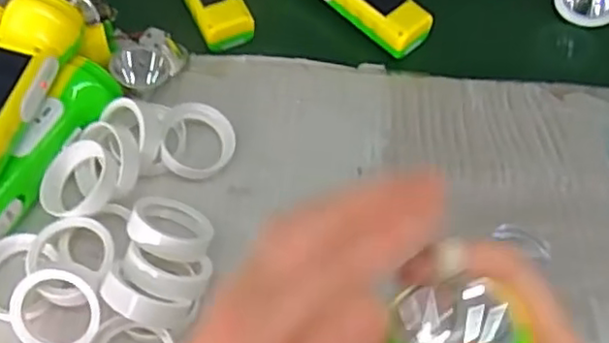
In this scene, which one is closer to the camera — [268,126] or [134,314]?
[134,314]

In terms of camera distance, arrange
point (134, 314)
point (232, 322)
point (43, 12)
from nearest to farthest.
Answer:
point (232, 322)
point (134, 314)
point (43, 12)

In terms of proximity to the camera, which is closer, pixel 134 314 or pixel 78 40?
pixel 134 314

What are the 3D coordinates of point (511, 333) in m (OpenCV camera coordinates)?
(0.073, 0.057, 0.234)

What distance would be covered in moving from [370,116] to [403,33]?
71mm

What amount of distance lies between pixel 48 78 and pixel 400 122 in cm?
24.0

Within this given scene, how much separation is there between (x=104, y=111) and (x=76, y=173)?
46mm

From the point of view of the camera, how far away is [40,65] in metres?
0.40

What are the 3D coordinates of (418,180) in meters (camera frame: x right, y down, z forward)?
(0.077, 0.006, 0.439)

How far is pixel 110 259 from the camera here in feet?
1.27

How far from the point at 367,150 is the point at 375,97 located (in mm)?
45

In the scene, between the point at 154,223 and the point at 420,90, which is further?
the point at 420,90

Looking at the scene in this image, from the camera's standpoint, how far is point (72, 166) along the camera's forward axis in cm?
43.1

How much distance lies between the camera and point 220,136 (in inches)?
17.74

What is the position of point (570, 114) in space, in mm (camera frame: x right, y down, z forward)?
(190, -41, 465)

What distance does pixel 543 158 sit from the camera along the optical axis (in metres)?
0.45

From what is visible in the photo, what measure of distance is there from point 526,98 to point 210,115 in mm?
228

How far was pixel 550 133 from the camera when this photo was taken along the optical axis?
45.8 centimetres

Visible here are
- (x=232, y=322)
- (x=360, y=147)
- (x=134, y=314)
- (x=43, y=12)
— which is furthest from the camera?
(x=360, y=147)

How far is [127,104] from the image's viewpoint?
1.394 feet

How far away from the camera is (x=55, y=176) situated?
42.3 cm

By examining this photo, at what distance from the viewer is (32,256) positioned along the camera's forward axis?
0.38 m

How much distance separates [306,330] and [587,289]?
26.0cm
